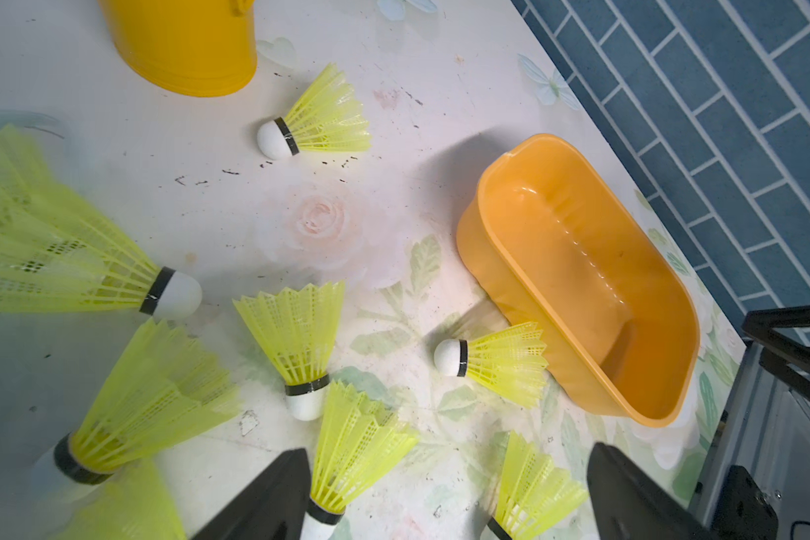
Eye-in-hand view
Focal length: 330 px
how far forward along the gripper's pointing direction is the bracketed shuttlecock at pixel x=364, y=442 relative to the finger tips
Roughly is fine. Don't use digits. six centimetres
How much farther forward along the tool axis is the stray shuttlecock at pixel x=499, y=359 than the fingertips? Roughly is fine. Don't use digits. fourteen centimetres
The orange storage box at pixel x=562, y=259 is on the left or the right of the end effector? right
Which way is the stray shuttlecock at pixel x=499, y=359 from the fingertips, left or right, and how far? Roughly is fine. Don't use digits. four centimetres to the right
